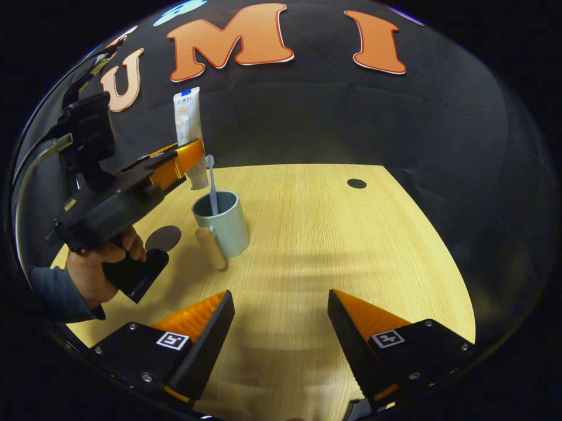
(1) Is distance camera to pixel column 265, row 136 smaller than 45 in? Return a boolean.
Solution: true
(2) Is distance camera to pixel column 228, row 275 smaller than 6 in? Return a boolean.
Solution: false
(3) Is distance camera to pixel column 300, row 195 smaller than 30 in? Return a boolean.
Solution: true
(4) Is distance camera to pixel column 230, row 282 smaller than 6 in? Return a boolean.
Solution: false
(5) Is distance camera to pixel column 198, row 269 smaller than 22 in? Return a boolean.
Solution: true
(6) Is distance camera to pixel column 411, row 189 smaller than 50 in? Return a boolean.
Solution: true
